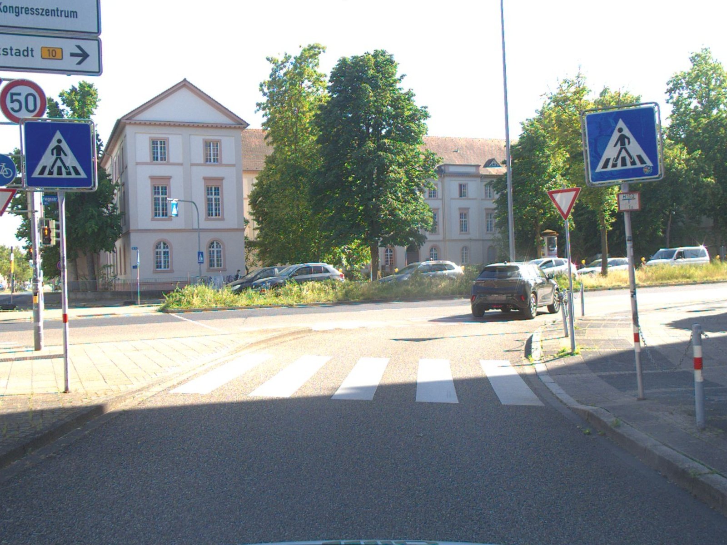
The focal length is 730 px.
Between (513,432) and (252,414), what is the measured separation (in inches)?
105

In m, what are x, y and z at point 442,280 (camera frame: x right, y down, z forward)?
(3.46, 0.34, 32.27)

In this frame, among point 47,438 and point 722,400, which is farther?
point 722,400

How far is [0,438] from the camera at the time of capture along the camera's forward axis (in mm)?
5942

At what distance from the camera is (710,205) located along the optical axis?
68489mm

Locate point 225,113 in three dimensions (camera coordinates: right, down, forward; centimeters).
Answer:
(-1086, -1189, 5731)

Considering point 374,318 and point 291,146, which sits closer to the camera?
point 374,318

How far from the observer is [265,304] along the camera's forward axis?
88.7ft

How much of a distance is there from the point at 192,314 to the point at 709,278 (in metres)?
28.5

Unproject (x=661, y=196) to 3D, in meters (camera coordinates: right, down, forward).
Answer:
(25.40, -6.19, 63.28)

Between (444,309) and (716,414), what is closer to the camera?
(716,414)

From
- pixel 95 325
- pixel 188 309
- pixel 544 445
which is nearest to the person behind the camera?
pixel 544 445

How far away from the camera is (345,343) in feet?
48.3

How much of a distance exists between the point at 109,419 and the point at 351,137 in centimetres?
4584

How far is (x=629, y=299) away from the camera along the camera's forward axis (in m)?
28.6

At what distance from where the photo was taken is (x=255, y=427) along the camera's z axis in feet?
23.3

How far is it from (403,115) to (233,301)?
29.2 meters

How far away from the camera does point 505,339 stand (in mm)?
15618

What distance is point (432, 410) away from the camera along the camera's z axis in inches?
321

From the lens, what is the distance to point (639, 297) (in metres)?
29.4

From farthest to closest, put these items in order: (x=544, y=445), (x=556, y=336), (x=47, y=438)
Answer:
(x=556, y=336) > (x=544, y=445) > (x=47, y=438)

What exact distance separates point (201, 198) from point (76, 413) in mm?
50954

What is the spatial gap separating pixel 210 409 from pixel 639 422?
171 inches
